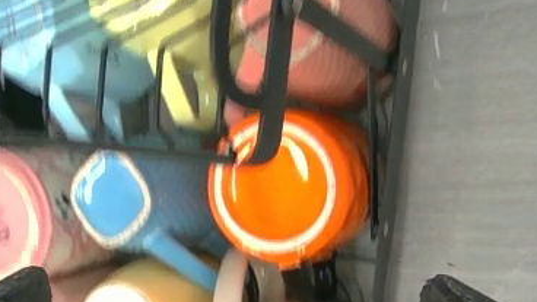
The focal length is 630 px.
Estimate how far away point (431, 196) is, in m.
0.418
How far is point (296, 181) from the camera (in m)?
0.336
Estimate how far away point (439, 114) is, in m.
0.412
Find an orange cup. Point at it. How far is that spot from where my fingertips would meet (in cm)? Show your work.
Where the fingertips would meet: pixel (233, 288), depth ≈ 14.9 cm
Orange cup: pixel (291, 203), depth ≈ 33.9 cm
Ahead = object depth - fingertip depth = 33.9 - 14.9 = 19.0 cm
Right of the fingertips ≈ 2.7 cm
Down from the fingertips ≈ -2.3 cm
Total distance = sqrt(ahead^2 + right^2 + down^2) = sqrt(19.0^2 + 2.7^2 + (-2.3)^2) = 19.3 cm
